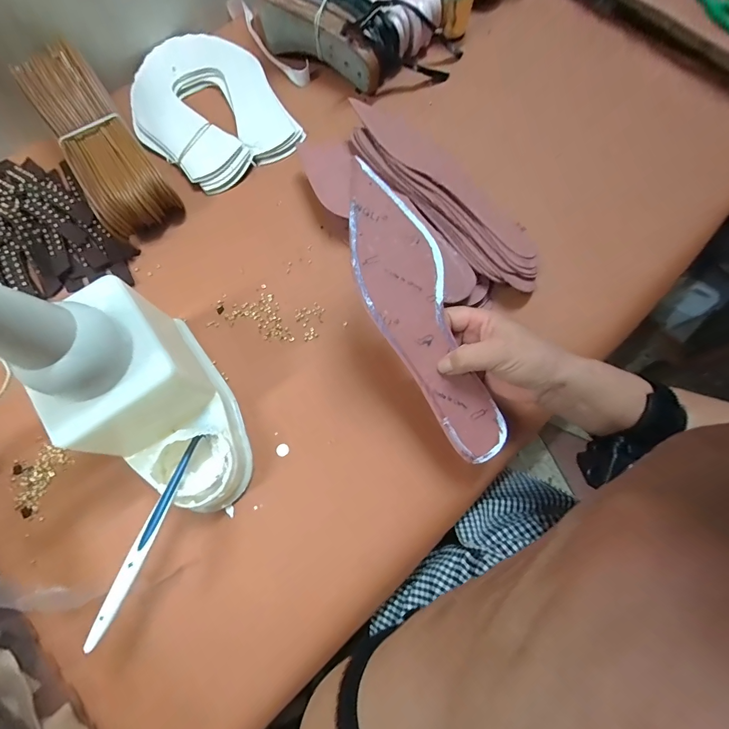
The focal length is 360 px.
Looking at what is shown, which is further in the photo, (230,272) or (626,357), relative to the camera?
(626,357)

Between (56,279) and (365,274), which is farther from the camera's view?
(56,279)

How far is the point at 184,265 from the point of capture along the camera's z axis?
0.424m

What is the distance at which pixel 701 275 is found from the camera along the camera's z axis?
1.083m

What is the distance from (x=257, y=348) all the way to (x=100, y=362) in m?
0.156

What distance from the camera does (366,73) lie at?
463 millimetres

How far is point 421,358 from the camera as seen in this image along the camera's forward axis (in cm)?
30.0

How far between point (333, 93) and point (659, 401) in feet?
1.754

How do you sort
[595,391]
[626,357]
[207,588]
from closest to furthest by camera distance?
1. [595,391]
2. [207,588]
3. [626,357]

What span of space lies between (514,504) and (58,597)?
0.462 metres

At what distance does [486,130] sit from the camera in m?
0.548

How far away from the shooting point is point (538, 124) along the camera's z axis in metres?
0.472

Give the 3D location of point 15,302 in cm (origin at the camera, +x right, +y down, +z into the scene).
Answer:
(-20.1, -3.6, 20.7)

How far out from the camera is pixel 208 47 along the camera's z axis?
19.35 inches

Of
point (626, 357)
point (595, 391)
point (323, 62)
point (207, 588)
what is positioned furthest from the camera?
point (626, 357)

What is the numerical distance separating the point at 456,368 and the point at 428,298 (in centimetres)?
6.3

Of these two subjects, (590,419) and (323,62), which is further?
(323,62)

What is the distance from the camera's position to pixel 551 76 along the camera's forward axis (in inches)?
20.60

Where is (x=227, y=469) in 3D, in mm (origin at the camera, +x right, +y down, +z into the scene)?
(-121, 92, 316)

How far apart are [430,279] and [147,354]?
0.761 ft

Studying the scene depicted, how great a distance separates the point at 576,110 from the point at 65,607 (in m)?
0.746

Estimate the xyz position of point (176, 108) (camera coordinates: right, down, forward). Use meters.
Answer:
(-0.246, -0.335, 0.469)

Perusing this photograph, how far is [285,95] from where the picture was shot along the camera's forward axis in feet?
1.643
